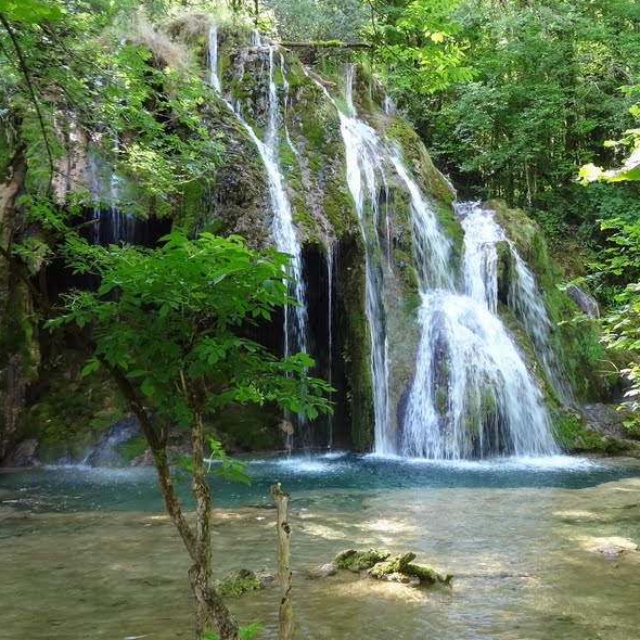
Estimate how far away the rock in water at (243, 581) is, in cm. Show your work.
Endpoints: (218, 591), (261, 576)
Real size: about 30.4 cm
Size in pixels = sqrt((261 - 218)^2 + (591 - 576)^2) = 46 px
Focal length: about 610 px
Depth = focal length * real size / size in pixels = 610 * 30.4 / 46 = 403.1 cm
